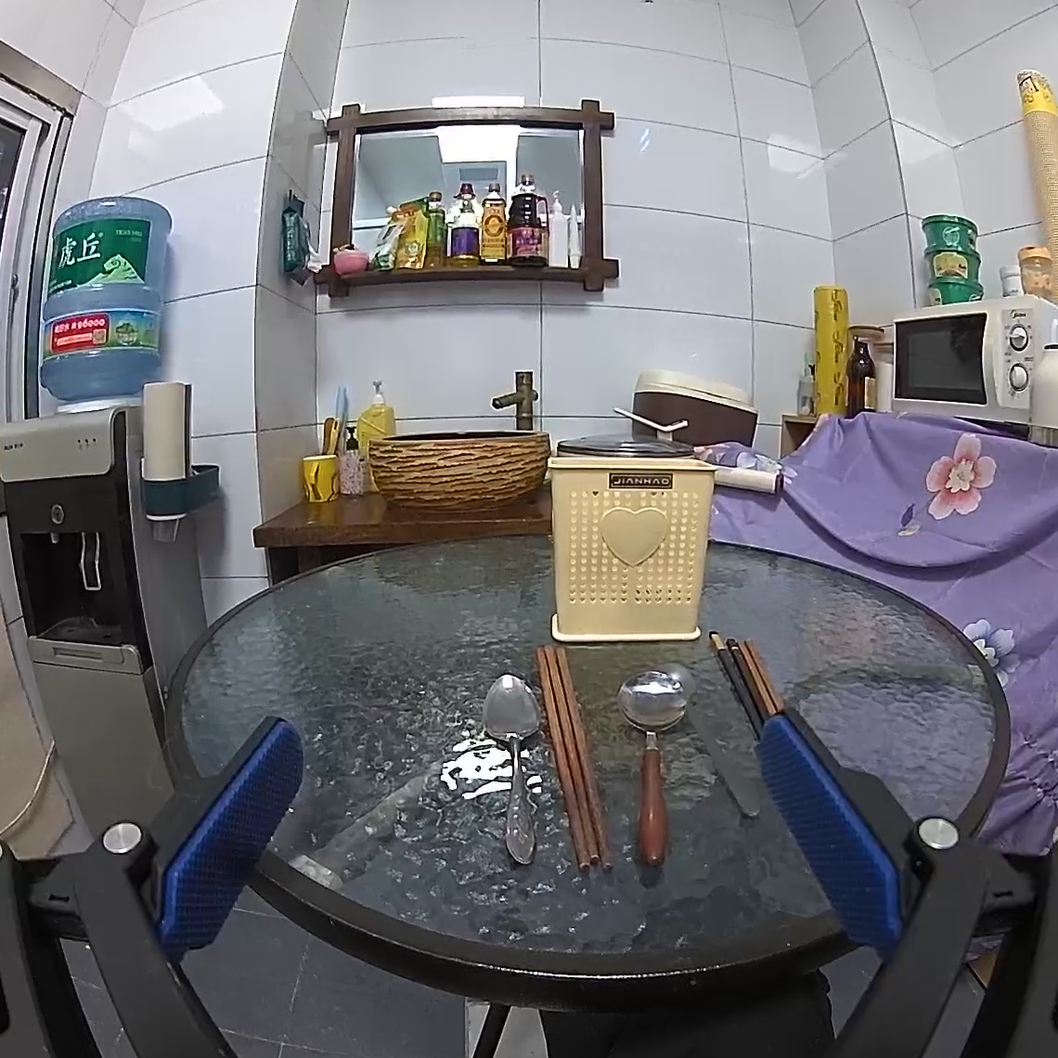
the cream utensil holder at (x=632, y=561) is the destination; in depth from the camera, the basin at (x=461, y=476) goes closer
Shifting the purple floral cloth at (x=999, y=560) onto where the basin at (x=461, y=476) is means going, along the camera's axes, 84.8 cm left, 15.3 cm up and 39.3 cm forward.
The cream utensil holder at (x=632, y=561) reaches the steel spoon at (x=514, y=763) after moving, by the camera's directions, 9.6 cm left, 11.7 cm down and 16.0 cm back.
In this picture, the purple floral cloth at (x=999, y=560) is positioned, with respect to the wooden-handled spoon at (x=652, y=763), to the right.
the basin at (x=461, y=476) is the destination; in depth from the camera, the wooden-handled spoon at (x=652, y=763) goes farther
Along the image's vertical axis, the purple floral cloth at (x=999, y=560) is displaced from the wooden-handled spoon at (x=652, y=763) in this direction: up.
